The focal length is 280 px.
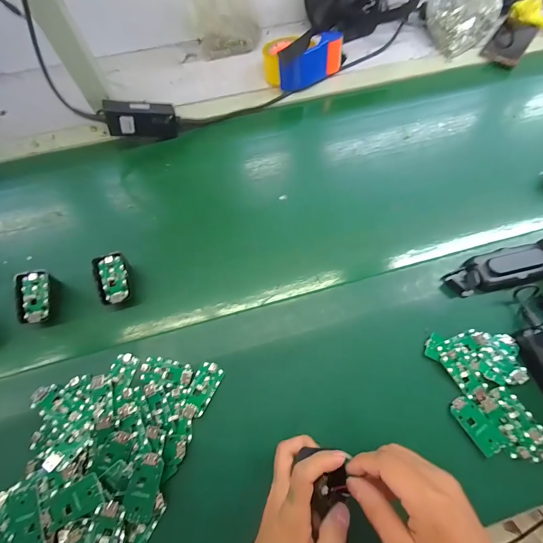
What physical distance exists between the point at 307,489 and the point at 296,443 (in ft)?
0.176

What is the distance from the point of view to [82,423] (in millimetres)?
315

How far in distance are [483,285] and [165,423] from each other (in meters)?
0.452

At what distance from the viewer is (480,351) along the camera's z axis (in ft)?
1.173

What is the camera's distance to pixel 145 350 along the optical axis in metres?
0.361

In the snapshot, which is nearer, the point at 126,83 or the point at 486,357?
the point at 486,357

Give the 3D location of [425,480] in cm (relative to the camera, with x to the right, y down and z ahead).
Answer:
(11.5, 15.6, 21.0)

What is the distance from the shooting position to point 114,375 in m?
0.349

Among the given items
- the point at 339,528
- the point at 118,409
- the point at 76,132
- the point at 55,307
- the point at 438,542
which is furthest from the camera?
the point at 76,132

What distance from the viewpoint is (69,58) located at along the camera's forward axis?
1.422ft

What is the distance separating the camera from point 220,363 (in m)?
0.354

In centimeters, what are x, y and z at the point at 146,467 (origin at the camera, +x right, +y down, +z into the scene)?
(-13.2, 20.6, 29.5)

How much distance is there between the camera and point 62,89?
1.457ft

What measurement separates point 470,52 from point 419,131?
289 mm

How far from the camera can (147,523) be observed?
293 mm

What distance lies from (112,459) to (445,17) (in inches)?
38.87

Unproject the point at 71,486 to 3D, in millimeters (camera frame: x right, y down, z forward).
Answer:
(-206, 222, 289)

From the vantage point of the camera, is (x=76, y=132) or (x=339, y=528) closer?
(x=339, y=528)

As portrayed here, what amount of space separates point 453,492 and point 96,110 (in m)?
0.696

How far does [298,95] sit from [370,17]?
314 mm

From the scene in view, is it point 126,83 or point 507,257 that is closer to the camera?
point 507,257

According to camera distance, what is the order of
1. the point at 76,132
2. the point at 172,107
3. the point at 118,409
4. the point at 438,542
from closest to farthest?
the point at 438,542, the point at 118,409, the point at 172,107, the point at 76,132

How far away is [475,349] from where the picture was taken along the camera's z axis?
0.357 meters
